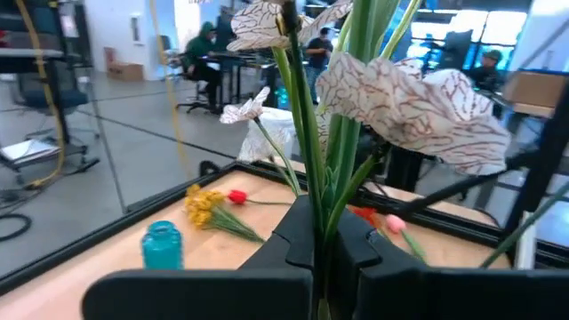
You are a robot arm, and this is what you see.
Question: Compute the depth of the spot at pixel (534, 153) in camera coordinates. Use metres.
Answer: 0.57

Question: Compute the depth of the spot at pixel (143, 24) in camera coordinates. Use metres.
Answer: 5.71

Question: Estimate the distance from the camera to the spot at pixel (65, 84). Use metres.
Answer: 2.76

Question: The spot at pixel (99, 50) is how far from the camera, in metres?
Answer: 5.53

Question: distance between the spot at pixel (534, 153) and the spot at pixel (441, 27), in metres?
Answer: 3.84

